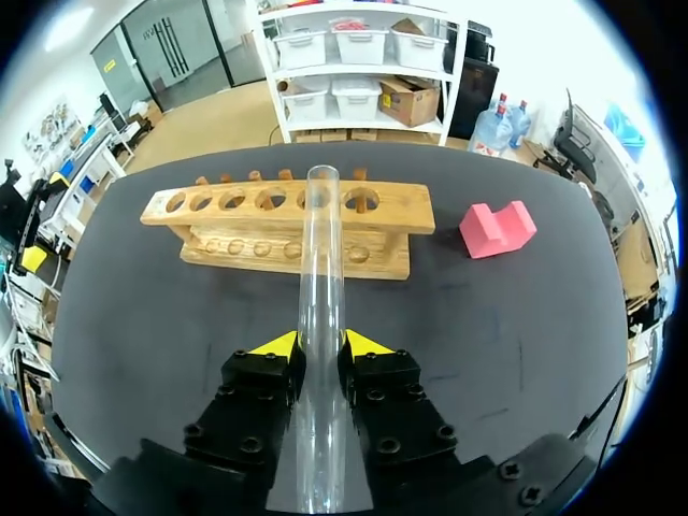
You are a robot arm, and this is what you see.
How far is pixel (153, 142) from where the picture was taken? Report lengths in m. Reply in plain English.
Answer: Maybe 2.09 m.
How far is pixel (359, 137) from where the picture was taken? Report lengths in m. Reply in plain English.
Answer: Maybe 1.43 m.
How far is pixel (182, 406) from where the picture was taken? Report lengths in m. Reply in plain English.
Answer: Maybe 0.15 m.
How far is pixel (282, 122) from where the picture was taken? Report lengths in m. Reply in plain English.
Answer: Maybe 1.37 m.
